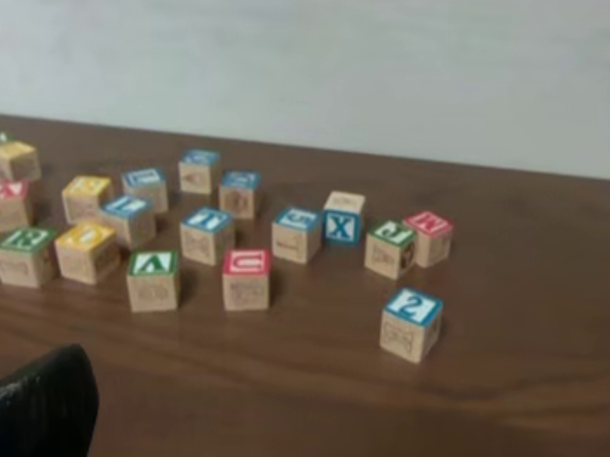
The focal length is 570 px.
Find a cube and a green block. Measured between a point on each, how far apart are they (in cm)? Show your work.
Cube: pixel (412, 314), depth ≈ 35.1 cm
Green block: pixel (152, 264), depth ≈ 37.9 cm
Offset in the image plane ≈ 17.4 cm
Depth offset = 37.9 - 35.1 = 2.8 cm
Straight-line distance = √(offset in the image plane² + depth offset²) = √(17.4² + 2.8²) = 17.6 cm
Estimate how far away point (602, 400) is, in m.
0.340
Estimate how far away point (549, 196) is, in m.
0.577
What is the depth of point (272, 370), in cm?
34.2
